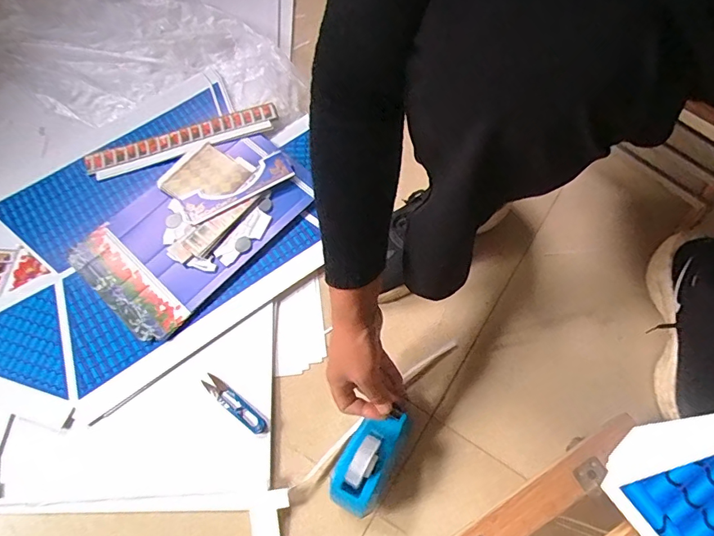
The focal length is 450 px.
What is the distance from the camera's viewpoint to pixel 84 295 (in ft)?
2.038

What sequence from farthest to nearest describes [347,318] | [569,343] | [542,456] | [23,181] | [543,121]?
1. [23,181]
2. [569,343]
3. [542,456]
4. [347,318]
5. [543,121]

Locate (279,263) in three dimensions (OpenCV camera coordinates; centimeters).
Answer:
(-10.8, -0.7, 63.2)

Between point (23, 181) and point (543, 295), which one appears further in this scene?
point (23, 181)

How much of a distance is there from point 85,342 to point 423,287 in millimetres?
464

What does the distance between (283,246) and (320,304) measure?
101 millimetres

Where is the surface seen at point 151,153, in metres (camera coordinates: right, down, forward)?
(-0.322, -0.178, 0.704)

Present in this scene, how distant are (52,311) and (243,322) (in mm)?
267

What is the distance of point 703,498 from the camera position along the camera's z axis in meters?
0.218

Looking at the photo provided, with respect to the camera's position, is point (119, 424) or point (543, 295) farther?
point (543, 295)

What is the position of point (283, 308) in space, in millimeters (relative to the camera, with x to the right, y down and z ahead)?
(-100, 55, 611)

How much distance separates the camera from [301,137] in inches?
28.31

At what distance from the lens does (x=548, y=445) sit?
1.766 feet

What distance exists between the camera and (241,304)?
23.90 inches

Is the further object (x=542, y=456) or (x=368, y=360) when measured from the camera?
(x=542, y=456)

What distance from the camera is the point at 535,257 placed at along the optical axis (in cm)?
63.2

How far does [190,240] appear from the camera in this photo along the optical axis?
0.628m

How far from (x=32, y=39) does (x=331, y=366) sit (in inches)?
31.74

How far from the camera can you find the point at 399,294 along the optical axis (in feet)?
1.993

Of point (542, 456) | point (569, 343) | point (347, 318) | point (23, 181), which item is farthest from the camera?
point (23, 181)

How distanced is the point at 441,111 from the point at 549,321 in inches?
16.86

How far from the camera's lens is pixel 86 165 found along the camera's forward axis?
704mm

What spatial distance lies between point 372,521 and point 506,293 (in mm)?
329
